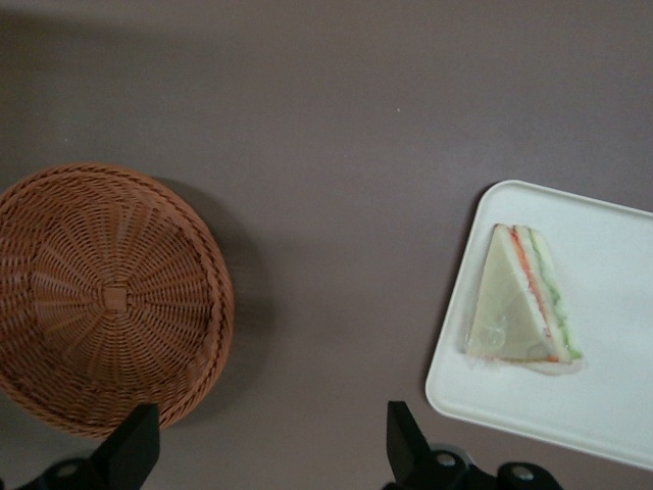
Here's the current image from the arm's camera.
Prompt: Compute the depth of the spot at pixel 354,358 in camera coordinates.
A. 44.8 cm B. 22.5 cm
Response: A

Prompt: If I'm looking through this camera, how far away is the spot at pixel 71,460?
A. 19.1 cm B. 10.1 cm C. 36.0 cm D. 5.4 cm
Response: B

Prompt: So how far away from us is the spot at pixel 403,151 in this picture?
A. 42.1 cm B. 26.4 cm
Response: A

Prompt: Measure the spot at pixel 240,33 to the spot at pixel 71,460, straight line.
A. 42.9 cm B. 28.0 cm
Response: A

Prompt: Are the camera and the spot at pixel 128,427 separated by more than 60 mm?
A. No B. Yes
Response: B

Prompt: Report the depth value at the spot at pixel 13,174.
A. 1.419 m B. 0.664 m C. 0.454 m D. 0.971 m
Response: C

